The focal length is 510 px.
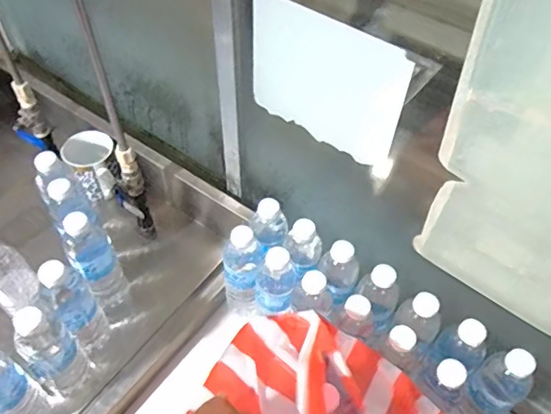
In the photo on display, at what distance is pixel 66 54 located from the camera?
106.3 cm

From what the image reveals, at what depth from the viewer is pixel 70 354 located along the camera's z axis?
2.093 ft

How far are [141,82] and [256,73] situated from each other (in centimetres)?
31.9

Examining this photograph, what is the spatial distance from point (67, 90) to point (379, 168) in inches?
32.65

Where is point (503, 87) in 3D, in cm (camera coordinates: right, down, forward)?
(20.2, -10.6, 44.9)

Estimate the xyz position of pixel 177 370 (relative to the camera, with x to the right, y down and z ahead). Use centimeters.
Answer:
(-15.2, 25.2, 78.3)

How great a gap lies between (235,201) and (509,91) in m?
0.483

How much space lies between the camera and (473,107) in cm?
48.0

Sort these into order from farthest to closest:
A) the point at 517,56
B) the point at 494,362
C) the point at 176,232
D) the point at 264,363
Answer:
1. the point at 176,232
2. the point at 494,362
3. the point at 264,363
4. the point at 517,56

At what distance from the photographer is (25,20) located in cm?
109.0

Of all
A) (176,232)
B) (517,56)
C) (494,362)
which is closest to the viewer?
(517,56)

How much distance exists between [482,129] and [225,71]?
0.339m

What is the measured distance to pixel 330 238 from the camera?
741 mm

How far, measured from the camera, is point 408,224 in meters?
0.682

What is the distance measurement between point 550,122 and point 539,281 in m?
0.203

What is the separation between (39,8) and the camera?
1092 millimetres

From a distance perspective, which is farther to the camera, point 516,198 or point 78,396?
point 78,396

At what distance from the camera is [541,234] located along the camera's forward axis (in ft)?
1.712

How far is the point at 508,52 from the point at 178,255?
633mm

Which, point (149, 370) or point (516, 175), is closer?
point (516, 175)

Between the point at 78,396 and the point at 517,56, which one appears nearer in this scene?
the point at 517,56

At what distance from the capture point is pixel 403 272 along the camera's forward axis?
0.689 metres

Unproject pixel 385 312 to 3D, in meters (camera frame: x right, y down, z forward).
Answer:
(0.150, 0.144, 0.690)
